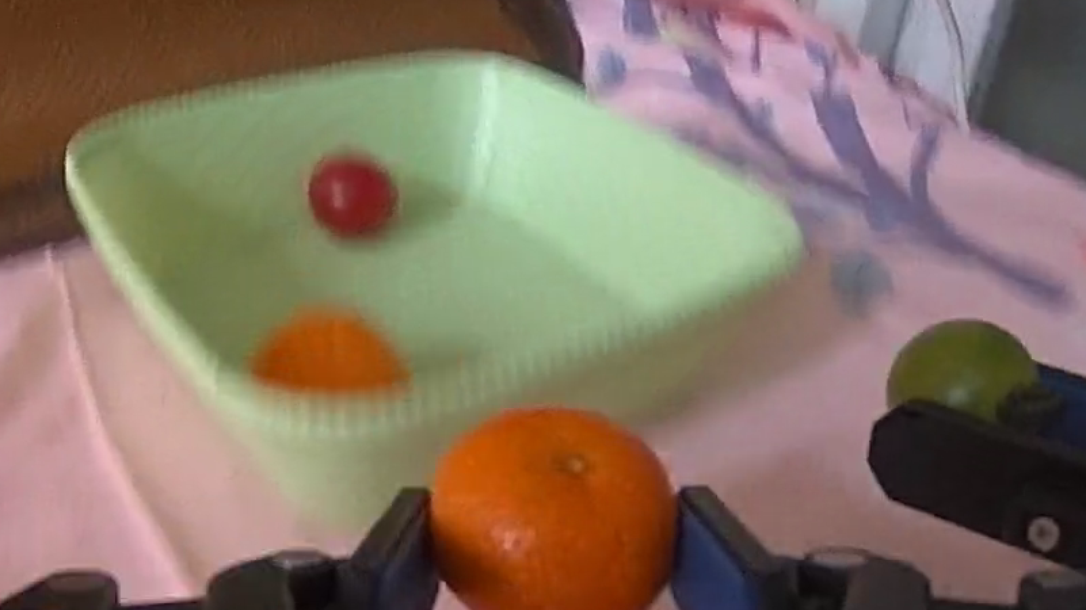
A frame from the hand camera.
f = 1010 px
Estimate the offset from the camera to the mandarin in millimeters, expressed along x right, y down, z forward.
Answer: (-2, 32, 131)
